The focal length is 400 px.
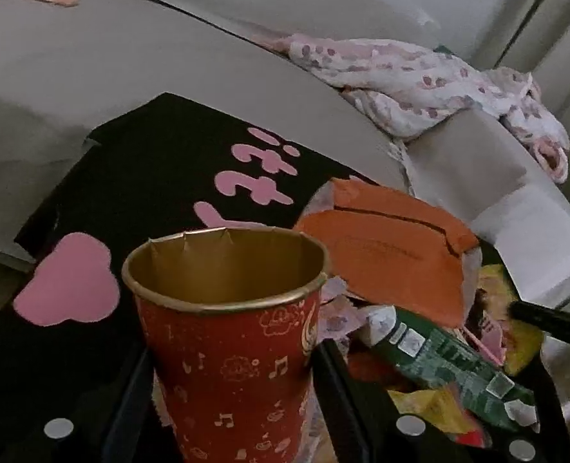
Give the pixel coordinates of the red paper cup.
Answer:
[235, 380]

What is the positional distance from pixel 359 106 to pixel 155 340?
877 mm

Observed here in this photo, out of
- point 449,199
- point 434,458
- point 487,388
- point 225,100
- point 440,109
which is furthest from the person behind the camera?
point 440,109

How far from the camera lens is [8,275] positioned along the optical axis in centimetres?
58.1

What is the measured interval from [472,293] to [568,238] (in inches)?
20.87

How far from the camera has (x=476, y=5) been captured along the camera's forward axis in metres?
1.093

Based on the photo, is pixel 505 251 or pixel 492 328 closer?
pixel 492 328

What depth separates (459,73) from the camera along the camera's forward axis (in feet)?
2.629

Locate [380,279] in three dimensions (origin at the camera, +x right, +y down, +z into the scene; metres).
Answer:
(0.067, 0.033, 0.268)

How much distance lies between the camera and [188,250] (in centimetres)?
13.2

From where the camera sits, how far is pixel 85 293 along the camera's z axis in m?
0.205

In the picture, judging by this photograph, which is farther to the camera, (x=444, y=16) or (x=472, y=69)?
(x=444, y=16)

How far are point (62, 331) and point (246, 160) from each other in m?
0.263

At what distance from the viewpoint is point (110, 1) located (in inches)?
26.07

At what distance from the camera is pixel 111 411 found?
0.076m

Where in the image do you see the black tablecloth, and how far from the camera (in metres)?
[165, 168], 0.326 metres

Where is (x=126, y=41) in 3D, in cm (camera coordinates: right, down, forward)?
(-24.7, -31.6, 55.5)

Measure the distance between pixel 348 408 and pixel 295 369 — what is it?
0.024 m

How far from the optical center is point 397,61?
0.872 m
